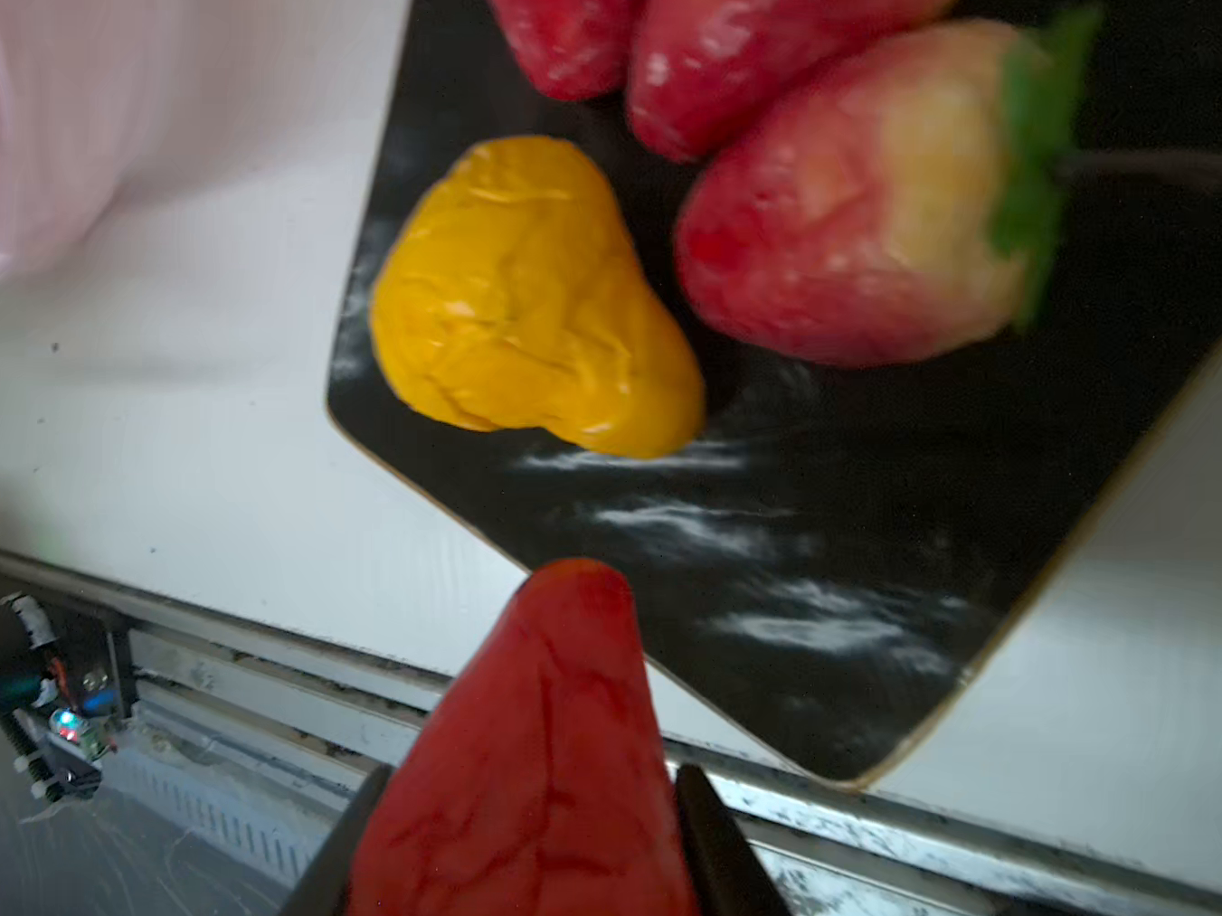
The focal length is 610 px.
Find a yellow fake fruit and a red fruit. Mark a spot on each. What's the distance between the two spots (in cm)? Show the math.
Yellow fake fruit: pixel (527, 332), depth ≈ 12.8 cm
Red fruit: pixel (521, 889), depth ≈ 6.5 cm
Offset across the image ≈ 6.7 cm
Depth offset = 12.8 - 6.5 = 6.3 cm
Distance = √(offset across the image² + depth offset²) = √(6.7² + 6.3²) = 9.2 cm
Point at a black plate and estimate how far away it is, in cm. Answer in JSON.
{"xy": [835, 546], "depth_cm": 15.0}
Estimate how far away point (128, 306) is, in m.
0.307
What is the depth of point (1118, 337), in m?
0.117
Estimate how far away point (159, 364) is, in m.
0.302
